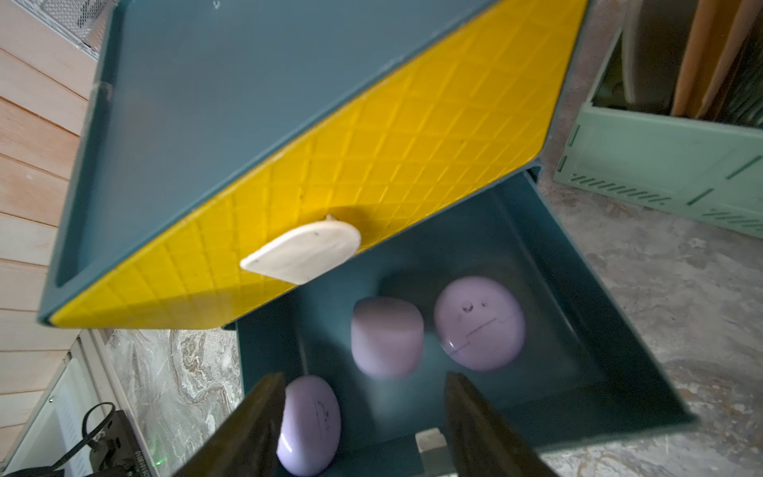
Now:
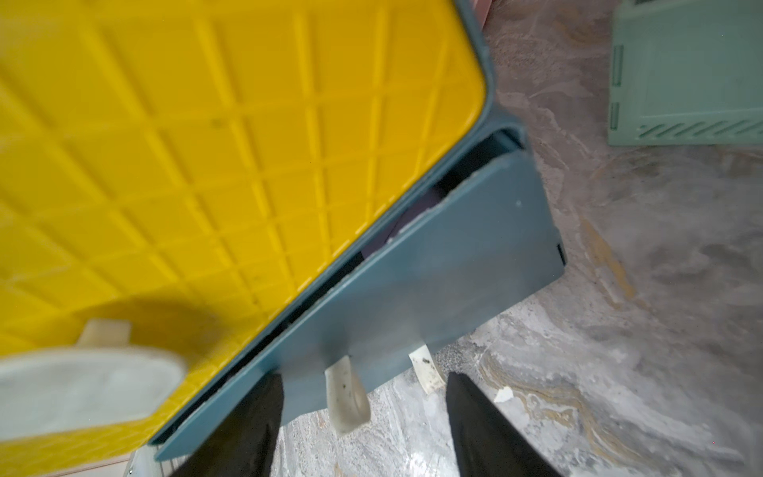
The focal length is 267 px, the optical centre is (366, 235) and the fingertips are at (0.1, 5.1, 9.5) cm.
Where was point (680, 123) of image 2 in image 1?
[593, 178]
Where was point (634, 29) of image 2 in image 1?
[588, 120]
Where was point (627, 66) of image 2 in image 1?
[579, 137]
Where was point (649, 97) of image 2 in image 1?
[583, 159]
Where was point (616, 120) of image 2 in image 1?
[561, 166]
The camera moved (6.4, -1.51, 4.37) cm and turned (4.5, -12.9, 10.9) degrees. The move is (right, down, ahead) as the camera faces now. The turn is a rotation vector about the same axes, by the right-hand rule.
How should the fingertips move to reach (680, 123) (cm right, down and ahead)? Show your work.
Same point in image 1: (593, 178)
Lens distortion: small, but non-square pixels can throw off triangulation
Depth: about 13.1 cm
Right of the camera: about 15.5 cm
Down from the camera: about -5.1 cm
Offset = (right, down, depth) - fingertips = (15.5, -5.1, 13.1) - (0.1, 5.1, 9.5) = (15.4, -10.2, 3.6) cm
Between the fingers? no
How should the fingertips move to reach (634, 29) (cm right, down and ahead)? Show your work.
Same point in image 1: (588, 120)
Lens distortion: small
Without the rotation = (588, 120) rotated by (-4.5, 12.9, -10.9) degrees = (669, 66)
Disparity in y = 66 - 29 = 37 px
Pixels from centre = 66 - 235 = -169 px
Depth = (focal length * move down - pixels from centre * move ahead) / disparity = (267 * (-1.51) - (-169) * 4.37) / 37 = (-403.17 - (-738.53)) / 37 = 335.36 / 37 = 9.1 cm
Right of the camera: about 9.2 cm
Down from the camera: about -6.5 cm
Offset = (right, down, depth) - fingertips = (9.2, -6.5, 9.1) - (0.1, 5.1, 9.5) = (9.1, -11.6, -0.4) cm
Between the fingers? no
